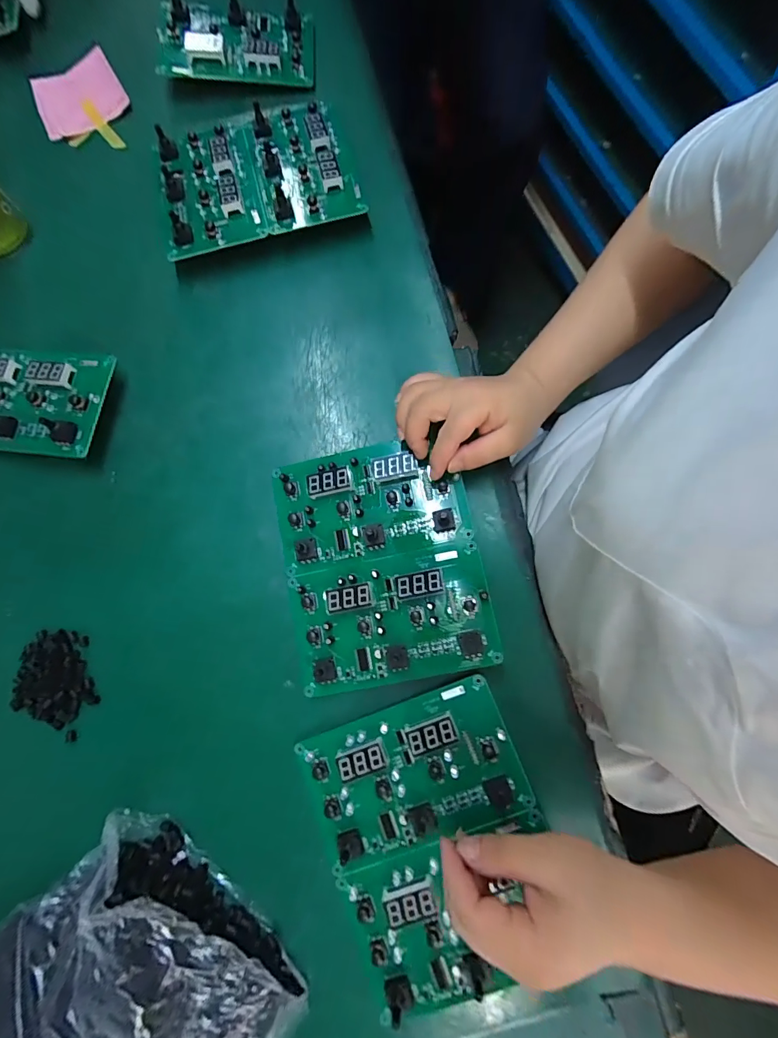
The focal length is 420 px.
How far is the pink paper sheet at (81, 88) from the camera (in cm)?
46.7
